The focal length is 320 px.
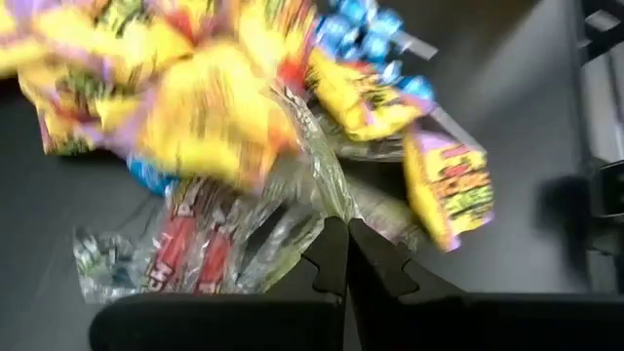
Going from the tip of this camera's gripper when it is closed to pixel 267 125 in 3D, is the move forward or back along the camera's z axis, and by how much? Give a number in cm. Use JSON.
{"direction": "forward", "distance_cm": 2.8}

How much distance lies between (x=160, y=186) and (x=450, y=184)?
161 mm

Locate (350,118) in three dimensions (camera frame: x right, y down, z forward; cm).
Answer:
(1.9, -3.3, 17.3)

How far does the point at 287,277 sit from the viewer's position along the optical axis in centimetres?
6.6

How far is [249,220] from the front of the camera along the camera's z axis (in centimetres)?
15.5

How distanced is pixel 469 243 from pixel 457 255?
1.5cm

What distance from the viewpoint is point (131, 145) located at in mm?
138

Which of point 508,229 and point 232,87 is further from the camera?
point 508,229

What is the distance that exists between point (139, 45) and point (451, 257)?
21.5 centimetres

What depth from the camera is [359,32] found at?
22.7cm

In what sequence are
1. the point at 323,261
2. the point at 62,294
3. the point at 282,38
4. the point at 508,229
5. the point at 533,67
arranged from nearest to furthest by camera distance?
1. the point at 323,261
2. the point at 62,294
3. the point at 282,38
4. the point at 508,229
5. the point at 533,67

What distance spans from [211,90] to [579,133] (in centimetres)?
33.5

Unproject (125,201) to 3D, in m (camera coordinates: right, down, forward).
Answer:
(-0.095, 0.011, 0.156)

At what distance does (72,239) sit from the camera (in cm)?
14.4

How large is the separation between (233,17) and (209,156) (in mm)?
76

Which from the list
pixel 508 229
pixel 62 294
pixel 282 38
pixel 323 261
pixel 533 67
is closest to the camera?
pixel 323 261

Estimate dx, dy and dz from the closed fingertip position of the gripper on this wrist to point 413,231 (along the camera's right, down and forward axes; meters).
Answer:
(0.051, 0.014, 0.086)

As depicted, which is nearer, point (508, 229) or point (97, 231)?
point (97, 231)

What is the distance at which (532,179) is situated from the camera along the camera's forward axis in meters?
0.256

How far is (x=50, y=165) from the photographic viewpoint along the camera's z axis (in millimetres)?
151

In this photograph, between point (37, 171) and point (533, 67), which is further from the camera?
point (533, 67)

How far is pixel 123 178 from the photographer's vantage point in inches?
6.27

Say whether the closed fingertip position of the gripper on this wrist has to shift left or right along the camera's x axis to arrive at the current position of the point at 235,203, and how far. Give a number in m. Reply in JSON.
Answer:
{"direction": "left", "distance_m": 0.049}

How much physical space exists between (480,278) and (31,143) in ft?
0.880

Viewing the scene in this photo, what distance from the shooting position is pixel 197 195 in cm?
14.9

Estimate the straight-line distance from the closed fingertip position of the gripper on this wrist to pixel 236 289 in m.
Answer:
0.070

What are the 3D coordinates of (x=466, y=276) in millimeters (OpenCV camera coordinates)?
(100, 64, 207)
